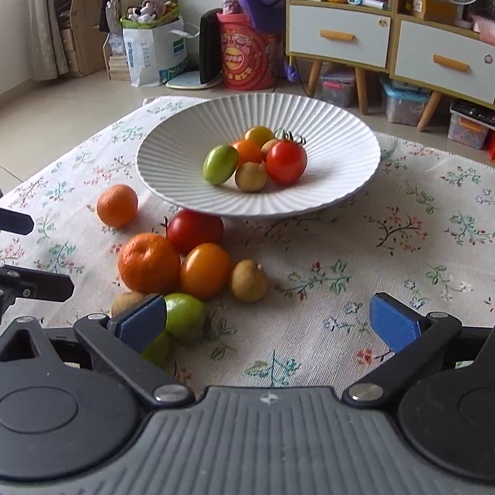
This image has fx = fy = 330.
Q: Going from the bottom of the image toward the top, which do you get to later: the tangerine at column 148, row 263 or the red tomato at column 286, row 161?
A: The red tomato
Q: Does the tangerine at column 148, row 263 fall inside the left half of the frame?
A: Yes
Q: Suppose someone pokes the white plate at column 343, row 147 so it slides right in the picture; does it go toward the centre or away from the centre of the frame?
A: Away from the centre
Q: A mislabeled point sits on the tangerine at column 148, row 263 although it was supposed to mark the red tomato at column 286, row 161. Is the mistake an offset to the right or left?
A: Left
